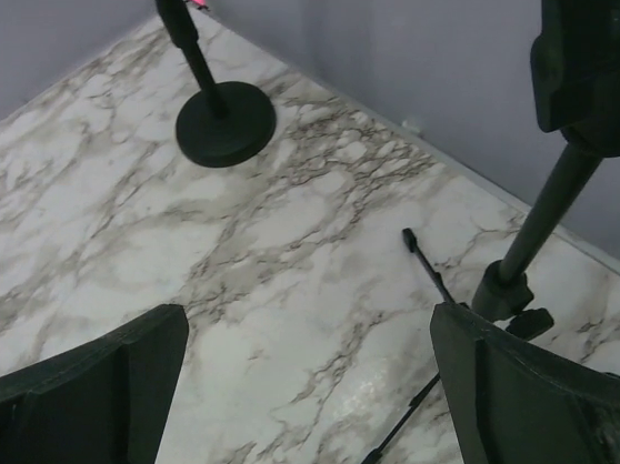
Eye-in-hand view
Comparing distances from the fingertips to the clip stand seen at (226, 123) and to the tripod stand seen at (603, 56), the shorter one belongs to the tripod stand.
